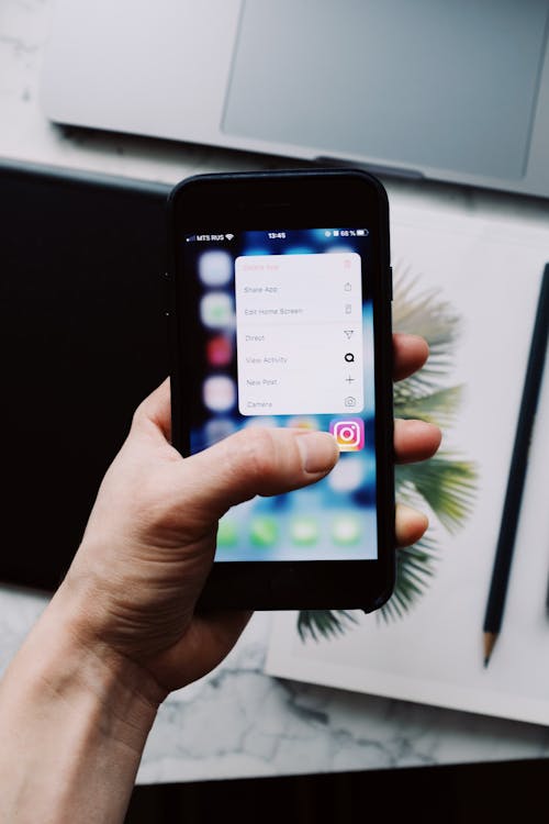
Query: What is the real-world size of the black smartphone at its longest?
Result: 14.0 centimeters
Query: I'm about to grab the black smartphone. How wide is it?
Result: 7.0 centimeters
